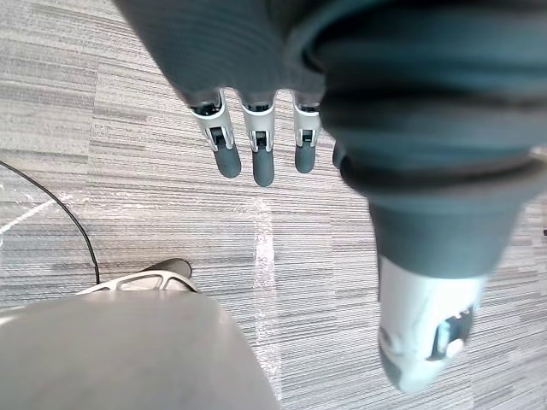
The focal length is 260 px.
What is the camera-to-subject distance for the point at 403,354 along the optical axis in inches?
2.61

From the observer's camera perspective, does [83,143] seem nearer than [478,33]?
No

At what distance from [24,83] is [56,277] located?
0.344m

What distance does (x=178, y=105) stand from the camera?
21.21 inches

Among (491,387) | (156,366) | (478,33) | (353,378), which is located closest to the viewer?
(478,33)

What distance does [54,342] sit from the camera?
0.430 ft

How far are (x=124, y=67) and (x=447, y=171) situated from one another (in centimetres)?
63.6

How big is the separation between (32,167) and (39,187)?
3.6cm

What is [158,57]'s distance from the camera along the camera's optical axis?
73mm

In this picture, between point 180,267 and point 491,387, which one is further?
point 491,387

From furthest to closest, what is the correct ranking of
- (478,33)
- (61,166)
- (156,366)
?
1. (61,166)
2. (156,366)
3. (478,33)

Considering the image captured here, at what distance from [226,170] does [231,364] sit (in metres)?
0.126

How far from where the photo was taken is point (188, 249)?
0.512 meters

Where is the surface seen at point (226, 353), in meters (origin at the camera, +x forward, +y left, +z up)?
(0.190, 0.040, -0.104)

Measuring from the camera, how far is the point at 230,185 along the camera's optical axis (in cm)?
56.0

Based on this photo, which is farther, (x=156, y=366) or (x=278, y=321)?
(x=278, y=321)

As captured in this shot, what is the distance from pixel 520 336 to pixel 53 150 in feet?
4.638

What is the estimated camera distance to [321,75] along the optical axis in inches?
2.52

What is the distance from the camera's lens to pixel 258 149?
0.521ft

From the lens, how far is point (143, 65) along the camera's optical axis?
20.58 inches

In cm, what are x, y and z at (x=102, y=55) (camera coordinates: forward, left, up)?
(49.8, 34.5, 30.2)

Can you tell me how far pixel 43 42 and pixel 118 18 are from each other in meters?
0.143

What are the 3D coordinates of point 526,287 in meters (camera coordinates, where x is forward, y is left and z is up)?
(0.943, -0.899, -0.278)
